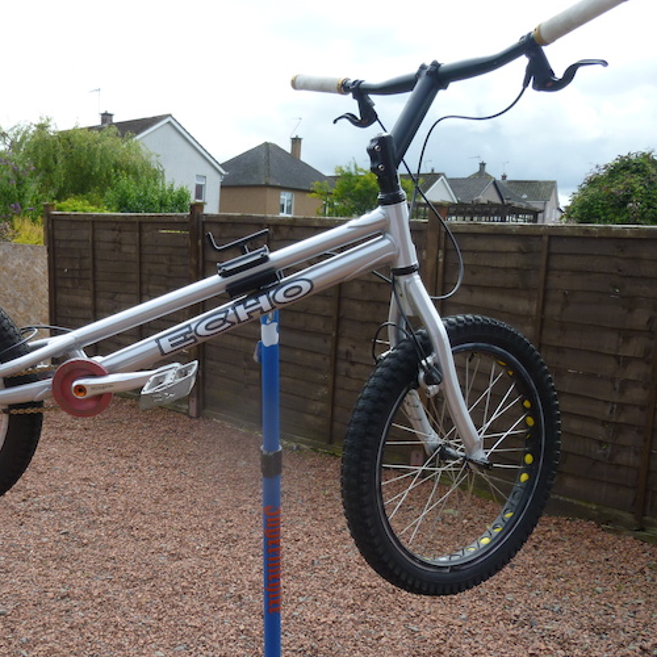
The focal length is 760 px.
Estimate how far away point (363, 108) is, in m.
1.468
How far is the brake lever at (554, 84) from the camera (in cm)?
108.3
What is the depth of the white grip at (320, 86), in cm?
150.5
